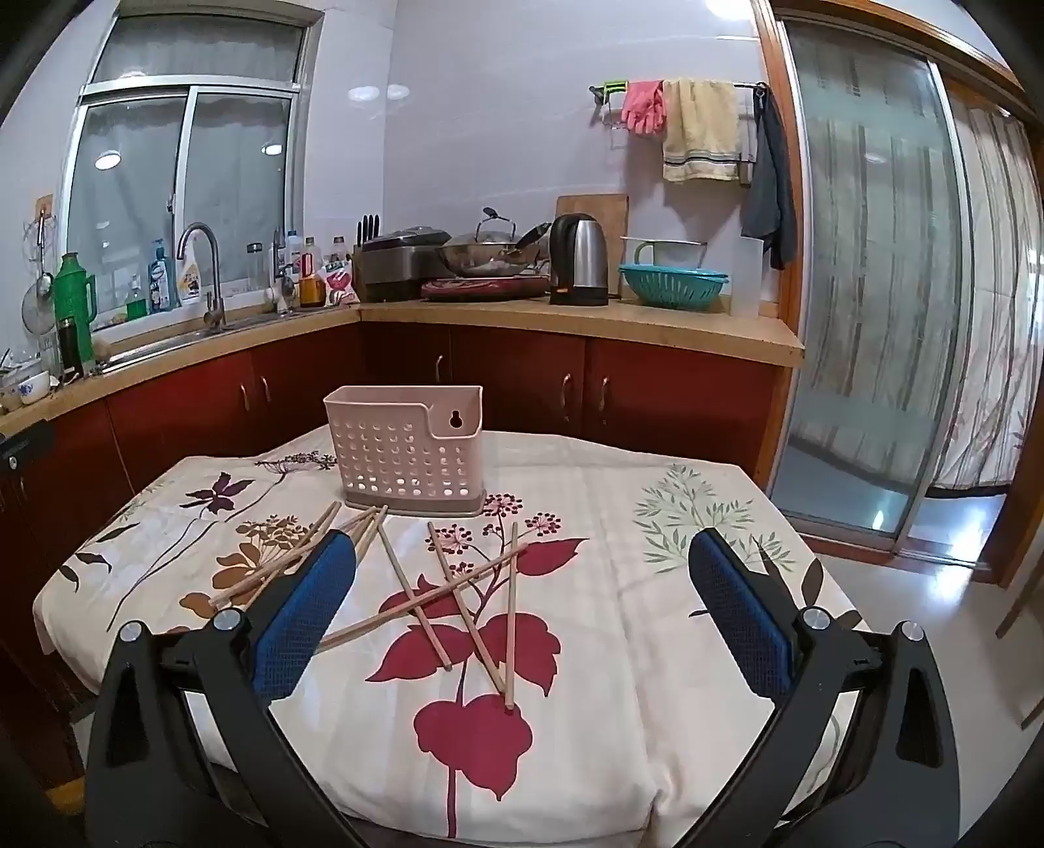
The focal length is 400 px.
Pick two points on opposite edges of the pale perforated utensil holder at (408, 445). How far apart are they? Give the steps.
Physical size: about 15.7 cm
Opposite edges: (404, 386), (404, 513)
Size in pixels = 513 - 386 = 127 px
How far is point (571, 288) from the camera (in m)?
0.92
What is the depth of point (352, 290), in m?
1.29
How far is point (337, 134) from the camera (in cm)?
132.3
